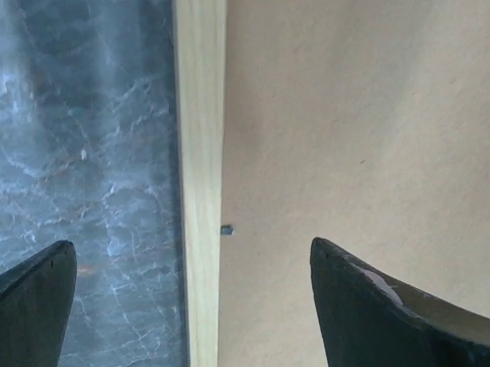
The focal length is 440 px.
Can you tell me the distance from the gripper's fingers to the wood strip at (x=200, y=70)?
~6.1 centimetres
